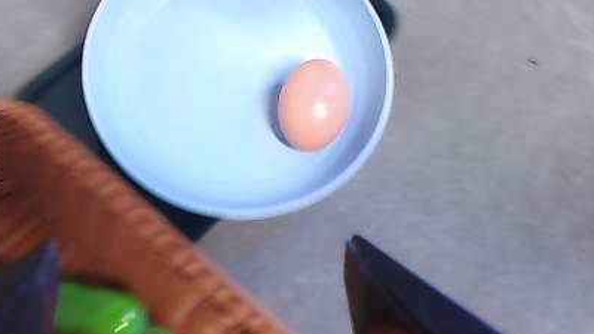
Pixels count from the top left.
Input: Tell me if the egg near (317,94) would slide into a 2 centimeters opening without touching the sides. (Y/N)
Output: N
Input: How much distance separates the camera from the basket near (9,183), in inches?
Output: 17.4
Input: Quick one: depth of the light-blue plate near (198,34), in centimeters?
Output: 50.7
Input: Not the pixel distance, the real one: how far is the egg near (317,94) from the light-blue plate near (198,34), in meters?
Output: 0.108
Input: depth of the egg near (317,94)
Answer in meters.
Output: 0.451
